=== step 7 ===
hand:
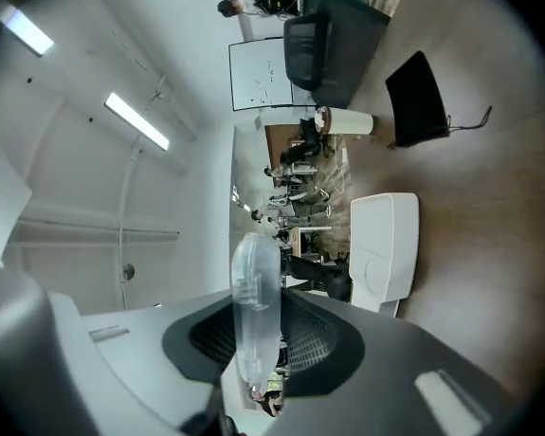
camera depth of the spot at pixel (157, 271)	2.3 meters
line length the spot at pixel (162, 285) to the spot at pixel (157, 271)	0.3 meters
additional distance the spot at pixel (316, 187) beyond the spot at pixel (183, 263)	1.1 meters
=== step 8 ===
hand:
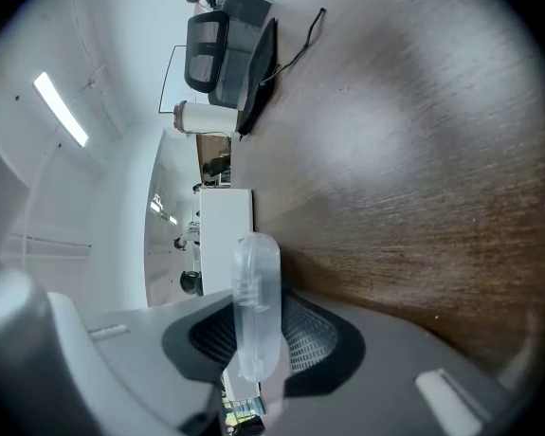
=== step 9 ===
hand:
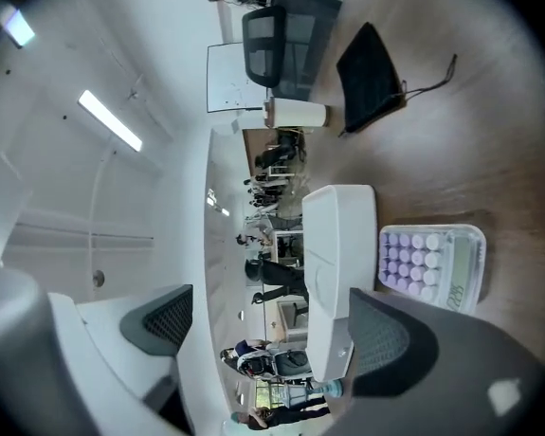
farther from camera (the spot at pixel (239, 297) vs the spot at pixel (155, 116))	the spot at pixel (239, 297)
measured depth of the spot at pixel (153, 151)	2.4 meters
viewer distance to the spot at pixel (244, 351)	1.3 meters
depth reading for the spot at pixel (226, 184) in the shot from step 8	3.7 meters
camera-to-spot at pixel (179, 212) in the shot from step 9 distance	2.6 meters
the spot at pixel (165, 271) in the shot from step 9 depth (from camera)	2.4 meters
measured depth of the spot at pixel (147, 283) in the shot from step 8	1.9 meters
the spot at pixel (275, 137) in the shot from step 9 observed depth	3.8 meters
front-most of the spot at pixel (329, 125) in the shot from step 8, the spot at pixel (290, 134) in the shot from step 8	the spot at pixel (329, 125) in the shot from step 8
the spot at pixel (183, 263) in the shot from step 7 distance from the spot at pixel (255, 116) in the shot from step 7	3.8 meters
